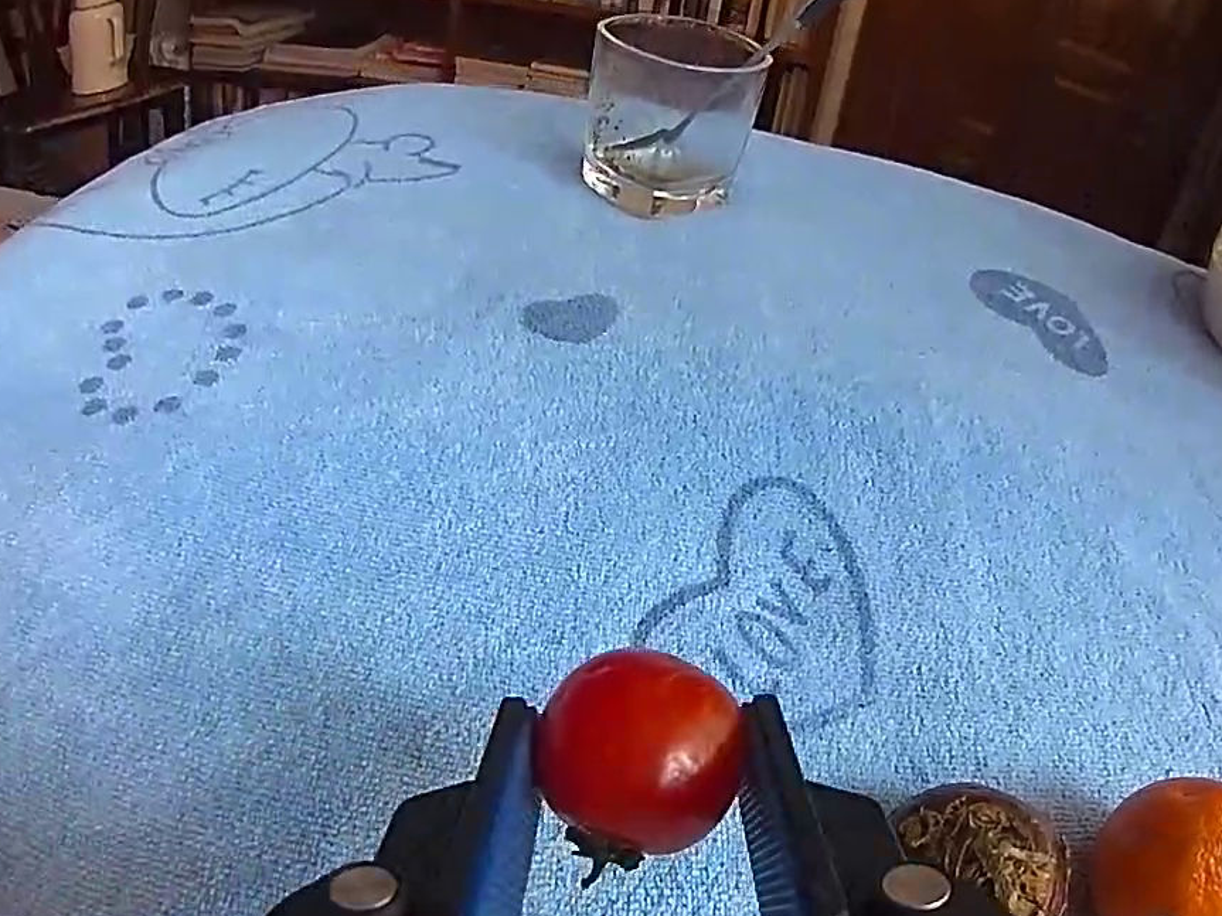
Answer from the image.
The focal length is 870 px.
**Question:** Hey, how wide's the red tomato? Round it. Tell me briefly.
**Answer:** The red tomato: about 0.03 metres.

**Question:** Please identify which of the spoon and the red tomato is nearest the camera. Tell me briefly.
**Answer:** The red tomato is in front.

